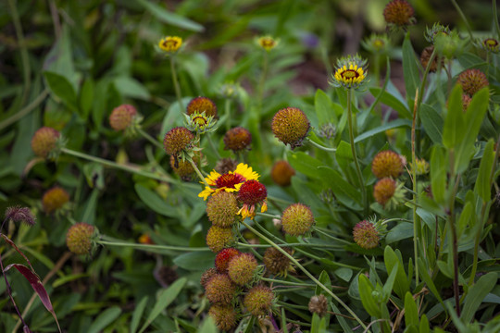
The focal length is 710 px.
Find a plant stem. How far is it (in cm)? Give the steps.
Location: (355, 154)
Opposite edges: (347, 89), (366, 214)
Size in pixels = √((366 - 347)² + (214 - 89)²) = 126 px
True size ≈ 8.4 cm
Depth = focal length × true size / size in pixels = 710 × 8.4 / 126 = 47.3 cm
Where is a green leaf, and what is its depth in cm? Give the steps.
Location: (478, 295)
Opposite edges: (462, 319), (493, 272)
Size in pixels = √((493 - 462)² + (319 - 272)²) = 56 px
True size ≈ 3.2 cm
Depth = focal length × true size / size in pixels = 710 × 3.2 / 56 = 40.6 cm
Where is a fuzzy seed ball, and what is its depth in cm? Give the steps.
Location: (291, 126)
Opposite edges: (282, 109), (299, 145)
Size in pixels = √((299 - 282)² + (145 - 109)²) = 40 px
True size ≈ 2.4 cm
Depth = focal length × true size / size in pixels = 710 × 2.4 / 40 = 42.6 cm
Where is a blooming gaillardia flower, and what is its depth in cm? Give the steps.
Location: (228, 180)
Opposite edges: (198, 194), (254, 171)
Size in pixels = √((254 - 198)² + (194 - 171)²) = 61 px
True size ≈ 3.7 cm
Depth = focal length × true size / size in pixels = 710 × 3.7 / 61 = 43.1 cm
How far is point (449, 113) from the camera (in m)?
0.365
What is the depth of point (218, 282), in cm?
41.9
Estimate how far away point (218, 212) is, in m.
0.417
